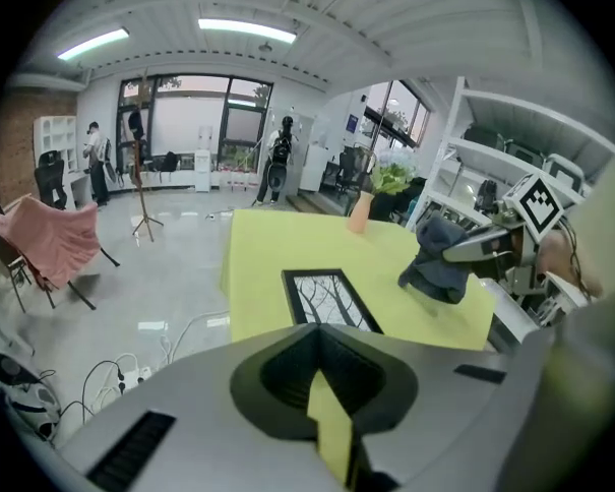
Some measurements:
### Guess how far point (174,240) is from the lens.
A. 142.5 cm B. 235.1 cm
A

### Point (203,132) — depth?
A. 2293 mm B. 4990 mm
A

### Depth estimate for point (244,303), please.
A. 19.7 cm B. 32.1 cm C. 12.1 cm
A

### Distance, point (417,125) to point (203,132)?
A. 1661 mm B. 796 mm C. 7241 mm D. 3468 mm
C

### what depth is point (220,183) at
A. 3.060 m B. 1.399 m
A

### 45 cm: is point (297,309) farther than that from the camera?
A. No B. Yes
A

